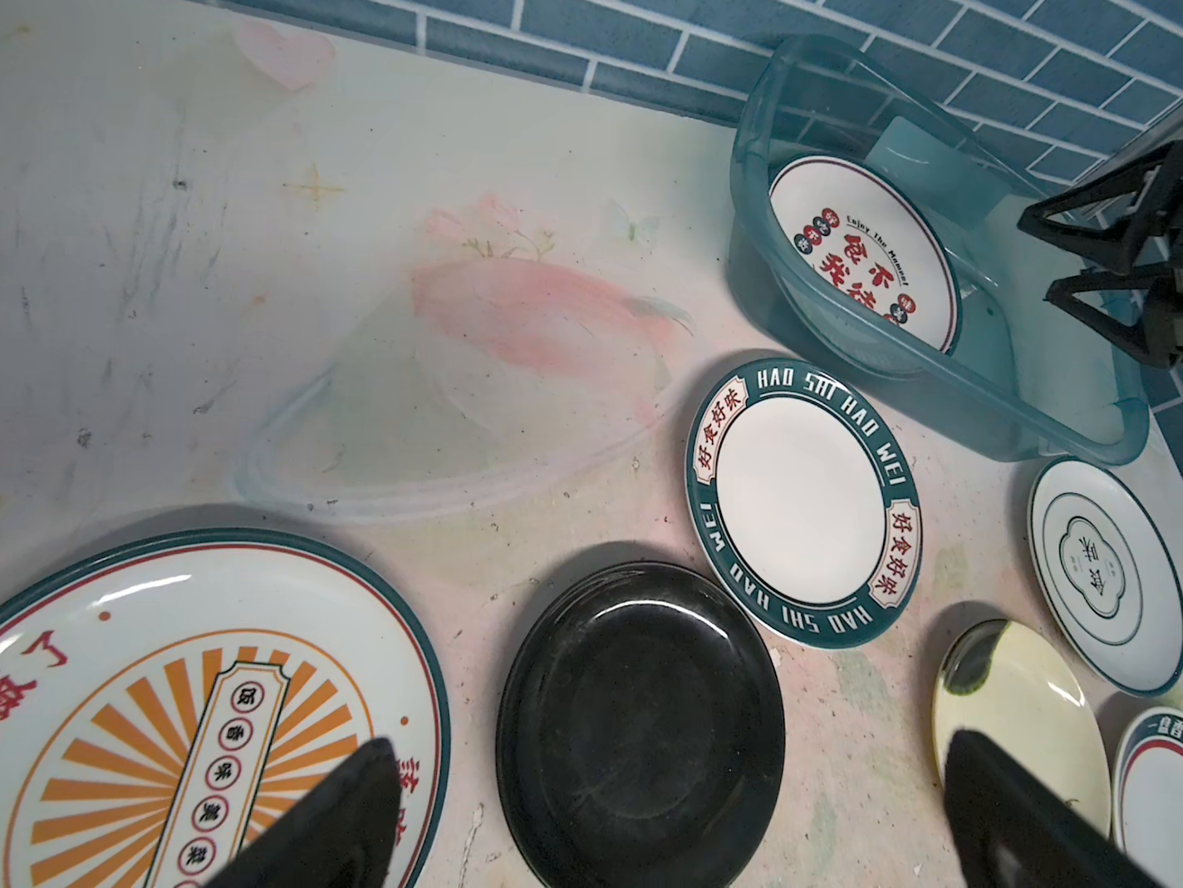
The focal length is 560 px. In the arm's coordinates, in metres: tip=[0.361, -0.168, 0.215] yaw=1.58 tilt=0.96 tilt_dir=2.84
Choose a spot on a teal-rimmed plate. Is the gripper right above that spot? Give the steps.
Teal-rimmed plate: pixel (799, 481)
Going straight down, the gripper lands at: (495, 730)
Offset right in the picture ≈ 0.186 m
Offset up in the picture ≈ 0.139 m
Picture right, in the arm's axes = (cos(yaw), sin(yaw)) = (cos(1.58), sin(1.58)) = (-0.009, 1.000)
Picture up, in the arm's axes = (-sin(yaw), cos(yaw)) = (-1.000, -0.009)
Move = offset right × picture right + offset up × picture up = 0.186 × (-0.009, 1.000) + 0.139 × (-1.000, -0.009) = (-0.141, 0.185) m
Goal = tip + move = (0.361, -0.168) + (-0.141, 0.185) = (0.220, 0.017) m
Distance to move = √((-0.141)² + 0.185²) = 0.233 m
Lined up (within 0.02 m)? 0.233 ≥ 0.02, so no
